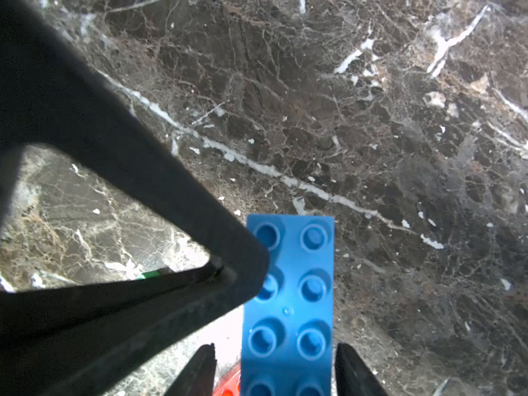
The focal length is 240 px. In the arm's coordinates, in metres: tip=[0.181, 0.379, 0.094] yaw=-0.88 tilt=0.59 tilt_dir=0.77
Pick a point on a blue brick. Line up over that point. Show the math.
Blue brick: at (287, 295)
Where the gripper would land: (274, 355)
Error right in the image ≈ 0.005 m
Error up in the image ≈ 0.025 m
Image right, in the arm's axes = (cos(yaw), sin(yaw)) = (cos(-0.88), sin(-0.88)) = (0.637, -0.771)
Image up, in the arm's axes = (-sin(yaw), cos(yaw)) = (0.771, 0.637)
Move = error right · image right + error up · image up = 0.005 · (0.637, -0.771) + 0.025 · (0.771, 0.637) = (0.022, 0.012) m
Goal = tip + move = (0.181, 0.379) + (0.022, 0.012) = (0.203, 0.391) m
Distance to move = √(0.022² + 0.012²) = 0.025 m
Already lined up (within 0.02 m)? 0.025 ≥ 0.02, so no
